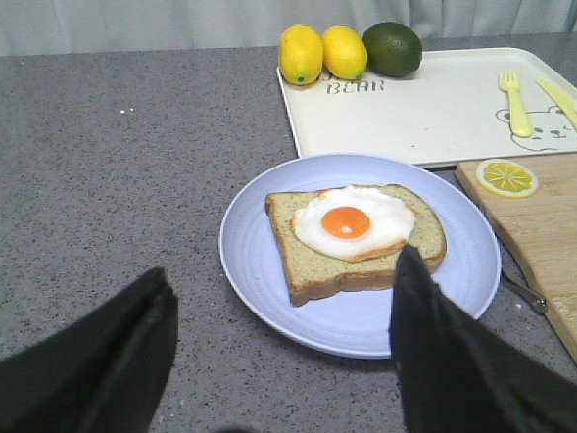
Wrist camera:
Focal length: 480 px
Prompt: Could you work out the distance between pixel x=123, y=392 and pixel x=564, y=121 in inches? Format: JSON
Response: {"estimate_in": 24.6}

Prompt: Could you work out the distance between pixel x=158, y=13 and pixel x=163, y=0 in inches? Format: JSON
Response: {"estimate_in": 0.8}

Prompt: Could you work out the distance between pixel x=49, y=140 and pixel x=413, y=40 in inches? Format: JSON
Response: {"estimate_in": 18.3}

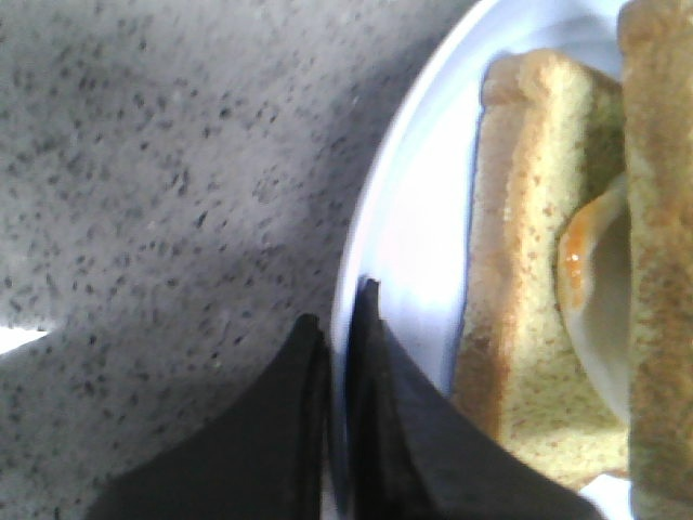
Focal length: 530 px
Prompt: Could you work out the distance between pixel x=579, y=133 and pixel x=517, y=29 in inches? Format: JSON
Response: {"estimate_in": 1.4}

Prompt: Could you work out the distance between pixel x=510, y=373 and pixel x=534, y=53 in inches? Format: JSON
Response: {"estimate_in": 3.2}

Prompt: Could you work out the distance between pixel x=415, y=289 and pixel x=226, y=346 in inches? Format: JSON
Response: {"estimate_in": 2.1}

